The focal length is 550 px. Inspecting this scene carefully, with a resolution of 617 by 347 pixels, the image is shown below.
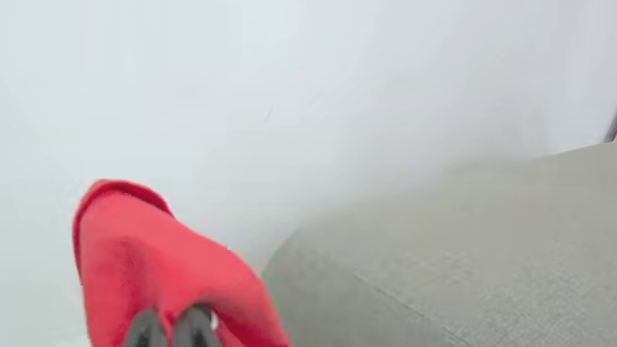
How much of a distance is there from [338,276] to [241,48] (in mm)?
349

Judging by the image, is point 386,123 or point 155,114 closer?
point 155,114

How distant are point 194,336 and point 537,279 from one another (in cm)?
50.5

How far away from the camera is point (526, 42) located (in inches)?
49.21

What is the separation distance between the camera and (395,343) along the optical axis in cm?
50.5

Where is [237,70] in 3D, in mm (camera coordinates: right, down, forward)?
(-95, -135, 762)

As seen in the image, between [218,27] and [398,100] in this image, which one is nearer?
[218,27]

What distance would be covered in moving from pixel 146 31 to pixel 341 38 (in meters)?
0.33

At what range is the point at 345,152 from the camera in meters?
0.98

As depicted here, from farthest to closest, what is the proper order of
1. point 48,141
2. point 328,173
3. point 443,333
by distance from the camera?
1. point 328,173
2. point 48,141
3. point 443,333

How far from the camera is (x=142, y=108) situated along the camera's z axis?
0.67 m

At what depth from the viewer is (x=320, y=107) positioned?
90.2 centimetres

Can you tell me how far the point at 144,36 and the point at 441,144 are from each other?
70.0 centimetres

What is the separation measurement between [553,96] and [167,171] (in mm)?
1016

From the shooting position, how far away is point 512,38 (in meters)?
1.21

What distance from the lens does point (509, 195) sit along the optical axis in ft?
2.28

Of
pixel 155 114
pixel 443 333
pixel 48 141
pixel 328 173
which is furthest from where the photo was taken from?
pixel 328 173

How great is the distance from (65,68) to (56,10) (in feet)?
0.20

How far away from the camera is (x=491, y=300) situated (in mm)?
514

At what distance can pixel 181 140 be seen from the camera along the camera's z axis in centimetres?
73.2

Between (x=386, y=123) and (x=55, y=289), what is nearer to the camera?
(x=55, y=289)

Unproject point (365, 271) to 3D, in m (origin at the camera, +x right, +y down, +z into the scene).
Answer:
(0.056, 0.097, 0.556)

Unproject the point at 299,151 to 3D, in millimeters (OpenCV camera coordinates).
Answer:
(-15, -33, 905)
